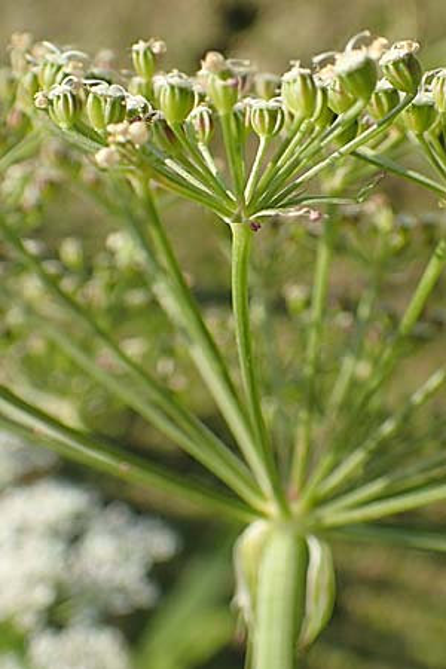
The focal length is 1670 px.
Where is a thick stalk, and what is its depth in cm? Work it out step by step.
Location: (205, 350)
Edge pixels: (146, 195), (271, 498)
Size in pixels = sqrt((271 - 146)**2 + (498 - 195)**2) = 328 px
Real size ~ 2.7 cm
Depth = focal length * real size / size in pixels = 1670 * 2.7 / 328 = 13.7 cm
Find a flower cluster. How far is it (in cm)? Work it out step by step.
Location: (243, 113)
Edge pixels: (40, 110), (439, 116)
Size in pixels = sqrt((439 - 40)**2 + (116 - 110)**2) = 399 px
Real size ~ 2.8 cm
Depth = focal length * real size / size in pixels = 1670 * 2.8 / 399 = 11.7 cm
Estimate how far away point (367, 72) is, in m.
0.12
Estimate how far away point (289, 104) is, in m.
0.12
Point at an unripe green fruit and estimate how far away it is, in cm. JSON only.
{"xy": [299, 92], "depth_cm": 11.7}
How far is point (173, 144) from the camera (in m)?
0.12
